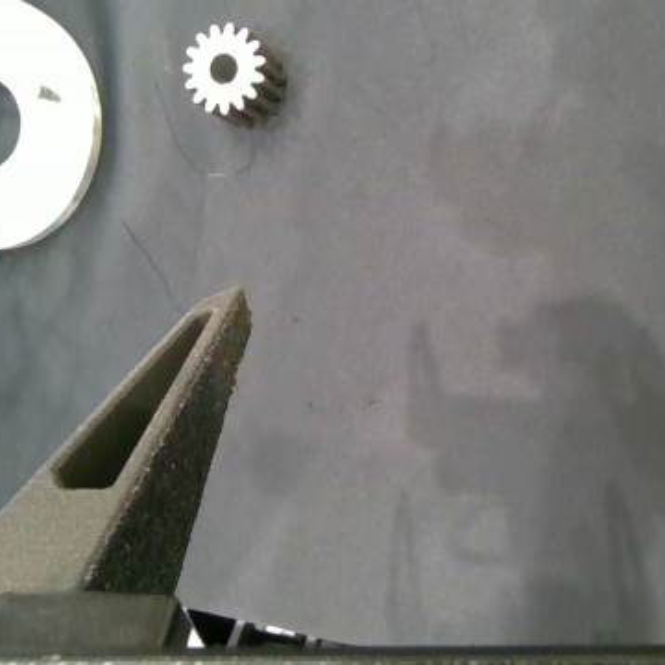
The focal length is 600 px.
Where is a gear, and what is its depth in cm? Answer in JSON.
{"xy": [237, 82], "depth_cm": 28.0}
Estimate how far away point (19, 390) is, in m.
0.344
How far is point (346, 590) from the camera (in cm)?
31.0
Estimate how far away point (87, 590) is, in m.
0.066
